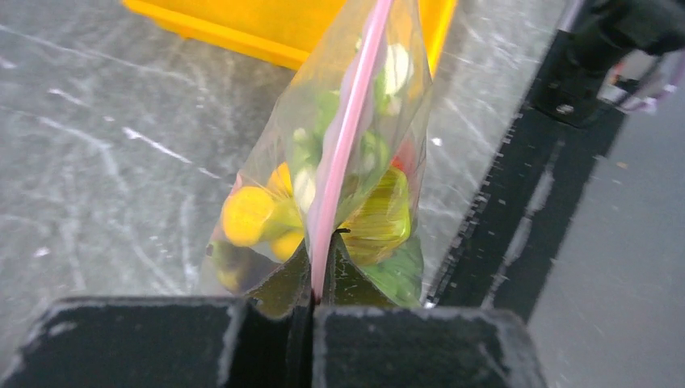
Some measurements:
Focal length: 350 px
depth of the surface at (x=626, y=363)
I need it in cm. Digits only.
40.2
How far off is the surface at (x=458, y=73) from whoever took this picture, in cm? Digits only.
45.3
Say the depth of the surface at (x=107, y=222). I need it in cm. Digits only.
42.4
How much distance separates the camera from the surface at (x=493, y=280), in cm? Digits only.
41.4
